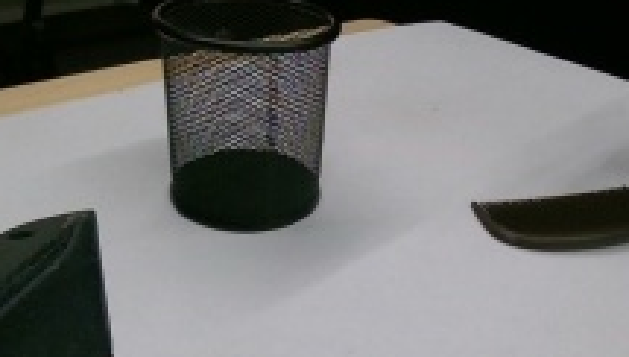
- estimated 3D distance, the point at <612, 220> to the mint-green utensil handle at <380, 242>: not found
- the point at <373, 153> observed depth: 41.9 centimetres
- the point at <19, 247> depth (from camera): 7.8 centimetres
